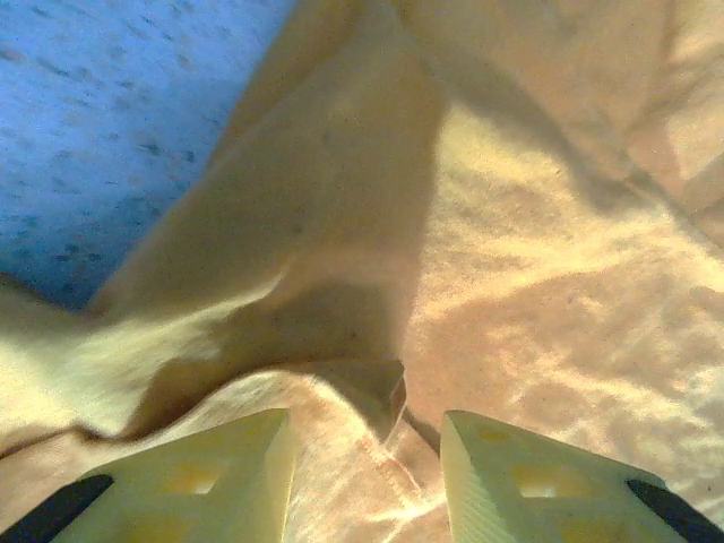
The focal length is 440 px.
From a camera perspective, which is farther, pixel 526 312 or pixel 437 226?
pixel 526 312

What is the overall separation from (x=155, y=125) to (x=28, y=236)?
4.0 centimetres

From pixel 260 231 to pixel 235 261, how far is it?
1.0cm

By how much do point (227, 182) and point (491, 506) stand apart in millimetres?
91

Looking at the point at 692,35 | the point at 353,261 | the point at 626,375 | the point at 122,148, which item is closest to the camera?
the point at 122,148

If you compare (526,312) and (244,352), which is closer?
(244,352)

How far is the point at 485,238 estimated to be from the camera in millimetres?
144

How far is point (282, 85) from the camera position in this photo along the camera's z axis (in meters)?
0.111

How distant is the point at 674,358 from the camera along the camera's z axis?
196 millimetres

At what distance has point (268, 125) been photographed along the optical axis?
0.112 m

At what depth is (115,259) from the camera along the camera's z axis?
4.32 inches

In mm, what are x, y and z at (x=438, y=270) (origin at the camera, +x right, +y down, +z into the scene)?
(25, 0, 142)

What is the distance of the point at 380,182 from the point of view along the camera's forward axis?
0.127 metres

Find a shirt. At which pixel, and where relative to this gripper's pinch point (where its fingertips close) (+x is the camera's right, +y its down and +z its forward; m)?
(509, 283), offset (0.050, -0.030, 0.060)

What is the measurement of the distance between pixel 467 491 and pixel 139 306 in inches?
3.15

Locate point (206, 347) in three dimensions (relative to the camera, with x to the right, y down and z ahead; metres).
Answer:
(-0.040, 0.020, 0.112)

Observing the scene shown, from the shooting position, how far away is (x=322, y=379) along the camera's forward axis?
4.67 inches

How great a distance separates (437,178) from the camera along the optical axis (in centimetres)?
13.3
